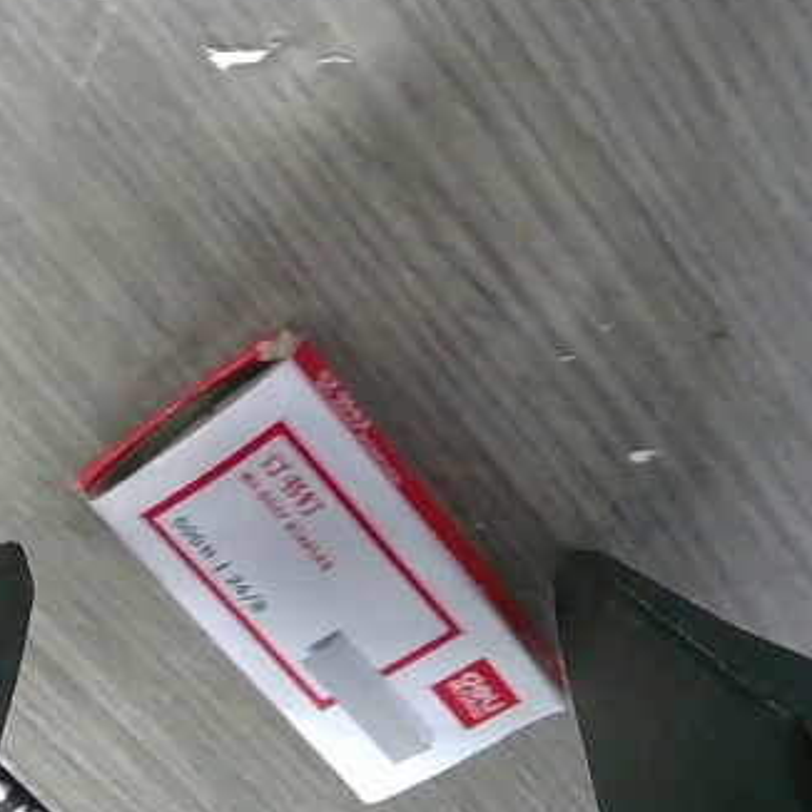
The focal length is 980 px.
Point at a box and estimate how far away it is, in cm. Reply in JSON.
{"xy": [262, 496], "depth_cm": 14.1}
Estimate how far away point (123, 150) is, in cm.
13.4
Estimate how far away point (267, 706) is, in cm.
17.0
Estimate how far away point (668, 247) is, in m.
0.13
